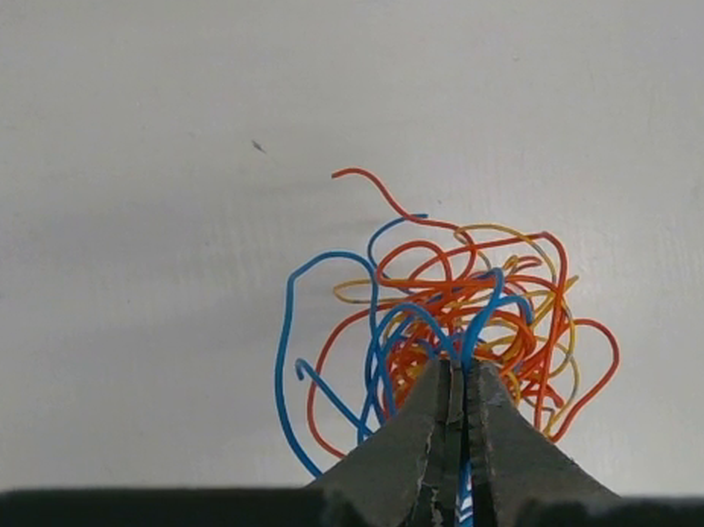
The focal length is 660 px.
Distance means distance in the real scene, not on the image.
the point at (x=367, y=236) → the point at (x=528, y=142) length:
10 cm
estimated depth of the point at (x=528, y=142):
33 cm
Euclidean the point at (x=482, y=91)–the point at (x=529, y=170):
5 cm
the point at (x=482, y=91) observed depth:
33 cm
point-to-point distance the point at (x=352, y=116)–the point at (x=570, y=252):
13 cm
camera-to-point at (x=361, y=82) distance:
33 cm
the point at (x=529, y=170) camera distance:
33 cm
